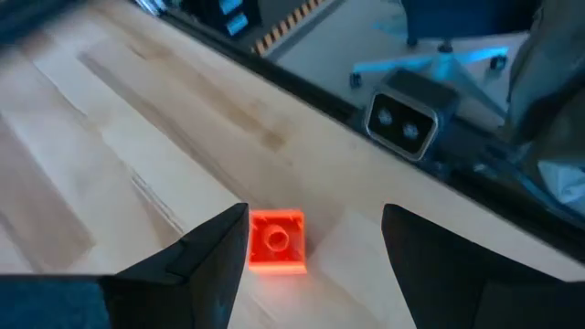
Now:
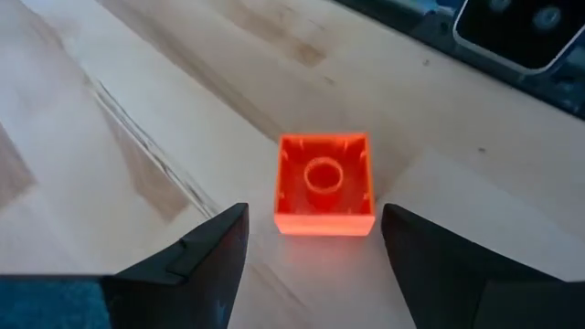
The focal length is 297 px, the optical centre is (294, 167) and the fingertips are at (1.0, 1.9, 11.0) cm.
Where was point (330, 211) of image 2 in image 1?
[283, 260]
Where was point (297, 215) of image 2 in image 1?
[262, 265]
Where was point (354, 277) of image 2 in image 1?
[301, 300]
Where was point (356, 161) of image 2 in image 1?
[296, 229]
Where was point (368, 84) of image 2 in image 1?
[314, 164]
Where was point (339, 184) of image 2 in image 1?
[286, 244]
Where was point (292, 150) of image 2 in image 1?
[260, 221]
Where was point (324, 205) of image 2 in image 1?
[279, 257]
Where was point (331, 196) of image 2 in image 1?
[281, 252]
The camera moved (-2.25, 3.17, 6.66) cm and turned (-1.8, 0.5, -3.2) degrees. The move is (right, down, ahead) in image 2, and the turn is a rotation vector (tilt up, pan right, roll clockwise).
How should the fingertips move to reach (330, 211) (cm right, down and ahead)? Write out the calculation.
In image 1: (283, 260)
Lens distortion: small
Without the rotation = (283, 260) rotated by (1.8, -0.5, 3.2) degrees = (276, 249)
Disparity in x = 276 - 330 = -54 px
Pixels from centre = 276 - 294 = -18 px
Depth = (focal length * move right - pixels from centre * move ahead) / disparity = (297 * (-2.25) - (-18) * 6.66) / (-54) = (-668.25 - (-119.88)) / (-54) = -548.37 / (-54) = 10.2 cm
Right of the camera = (x - centre x) * depth / focal length = (330 - 294) * 10.2 / 297 = 1.2 cm
Down from the camera = (y - centre y) * depth / focal length = (211 - 167) * 10.2 / 297 = 1.5 cm
From the fingertips = (right, down, depth) - fingertips = (1.2, 1.5, 10.2) - (1.0, 1.9, 11.0) = (0.2, -0.4, -0.8) cm
If I closed now, would that point be between the fingertips? yes
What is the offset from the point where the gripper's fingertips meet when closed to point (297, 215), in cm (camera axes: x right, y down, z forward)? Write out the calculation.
In image 1: (262, 265)
Lens distortion: small
Without the rotation = (262, 265) rotated by (1.8, -0.5, 3.2) degrees = (255, 253)
Disparity in x = 255 - 297 = -42 px
Pixels from centre = 255 - 294 = -39 px
Depth = (focal length * move right - pixels from centre * move ahead) / disparity = (297 * (-2.25) - (-39) * 6.66) / (-42) = (-668.25 - (-259.74)) / (-42) = -408.51 / (-42) = 9.7 cm
Right of the camera = (x - centre x) * depth / focal length = (297 - 294) * 9.7 / 297 = 0.1 cm
Down from the camera = (y - centre y) * depth / focal length = (215 - 167) * 9.7 / 297 = 1.6 cm
From the fingertips = (right, down, depth) - fingertips = (0.1, 1.6, 9.7) - (1.0, 1.9, 11.0) = (-0.9, -0.3, -1.3) cm
If I closed now, would that point be between the fingertips? yes
